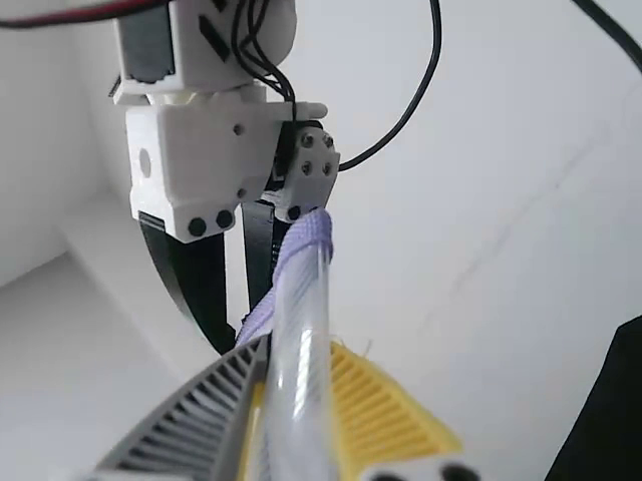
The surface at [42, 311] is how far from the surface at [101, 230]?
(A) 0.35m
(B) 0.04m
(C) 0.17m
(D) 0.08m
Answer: (A) 0.35m
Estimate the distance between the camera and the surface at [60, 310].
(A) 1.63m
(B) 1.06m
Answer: (A) 1.63m
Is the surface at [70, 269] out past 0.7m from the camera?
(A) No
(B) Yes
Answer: (B) Yes
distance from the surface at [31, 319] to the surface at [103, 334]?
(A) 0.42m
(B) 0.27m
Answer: (B) 0.27m
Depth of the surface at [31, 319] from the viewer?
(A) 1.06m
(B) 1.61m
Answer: (B) 1.61m
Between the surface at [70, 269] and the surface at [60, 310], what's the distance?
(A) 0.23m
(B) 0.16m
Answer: (B) 0.16m
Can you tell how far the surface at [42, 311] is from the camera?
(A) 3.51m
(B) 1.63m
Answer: (B) 1.63m
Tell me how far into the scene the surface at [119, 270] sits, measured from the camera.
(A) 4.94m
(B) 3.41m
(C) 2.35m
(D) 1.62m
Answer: (D) 1.62m
